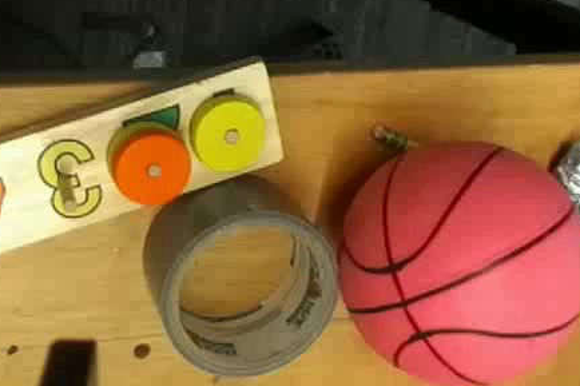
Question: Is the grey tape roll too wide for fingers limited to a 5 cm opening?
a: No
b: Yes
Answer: b

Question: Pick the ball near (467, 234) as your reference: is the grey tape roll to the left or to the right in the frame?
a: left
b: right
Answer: a

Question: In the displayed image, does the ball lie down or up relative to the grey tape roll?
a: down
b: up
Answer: b

